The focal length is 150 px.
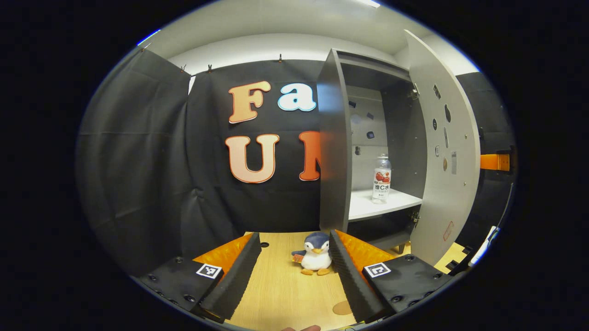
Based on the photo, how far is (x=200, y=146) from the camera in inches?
31.74

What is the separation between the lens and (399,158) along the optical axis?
0.59 metres

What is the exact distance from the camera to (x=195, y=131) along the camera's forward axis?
78.7 cm

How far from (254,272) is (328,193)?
524mm

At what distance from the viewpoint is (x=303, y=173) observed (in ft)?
2.84

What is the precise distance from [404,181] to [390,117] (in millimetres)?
385

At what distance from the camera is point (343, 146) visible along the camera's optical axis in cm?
40.0

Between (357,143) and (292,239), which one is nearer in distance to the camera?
(357,143)

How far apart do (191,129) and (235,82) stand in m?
0.47

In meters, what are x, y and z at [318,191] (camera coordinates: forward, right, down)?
(0.885, 0.156, 0.174)

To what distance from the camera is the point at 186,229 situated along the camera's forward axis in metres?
0.65

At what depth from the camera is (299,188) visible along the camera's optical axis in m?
0.88

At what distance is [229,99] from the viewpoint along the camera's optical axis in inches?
31.99

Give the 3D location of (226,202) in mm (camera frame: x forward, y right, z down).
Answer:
(872, -438, 261)

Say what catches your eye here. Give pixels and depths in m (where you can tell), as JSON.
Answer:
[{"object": "grey cabinet", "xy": [334, 147], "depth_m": 0.490}, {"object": "stuffed penguin", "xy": [315, 253], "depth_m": 0.464}, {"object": "red label", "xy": [381, 179], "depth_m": 0.456}, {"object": "white shelf", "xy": [363, 209], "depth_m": 0.444}, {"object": "round brown coaster", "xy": [343, 307]}, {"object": "table", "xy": [285, 285]}]

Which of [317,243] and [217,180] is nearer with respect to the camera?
[317,243]

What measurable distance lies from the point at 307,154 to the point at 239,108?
544 millimetres

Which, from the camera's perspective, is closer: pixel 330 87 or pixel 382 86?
pixel 330 87
